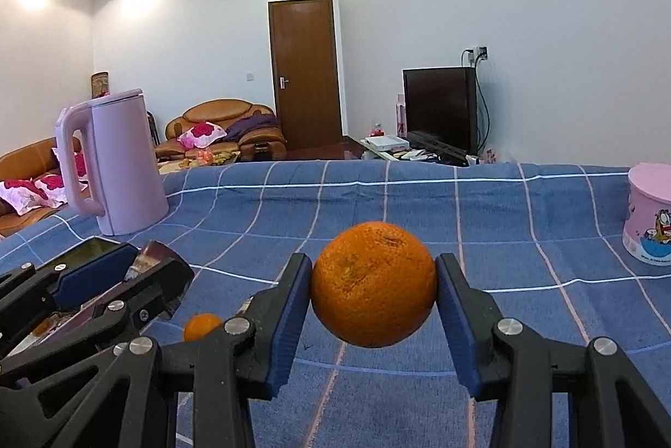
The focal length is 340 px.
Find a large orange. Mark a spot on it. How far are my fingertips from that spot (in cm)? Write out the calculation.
Where the fingertips would meet: pixel (372, 266), depth ≈ 12.9 cm
Large orange: pixel (373, 277), depth ≈ 10.2 cm
Forward = object depth − fingertip depth = 10.2 − 12.9 = -2.7 cm
Right of the fingertips ≈ 0.0 cm
Down from the fingertips ≈ -0.4 cm
Total distance = √(forward² + right² + down²) = √((-2.7)² + 0.0² + (-0.4)²) = 2.7 cm
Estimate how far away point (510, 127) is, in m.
1.506
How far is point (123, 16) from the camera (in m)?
3.215
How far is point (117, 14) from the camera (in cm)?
317.5
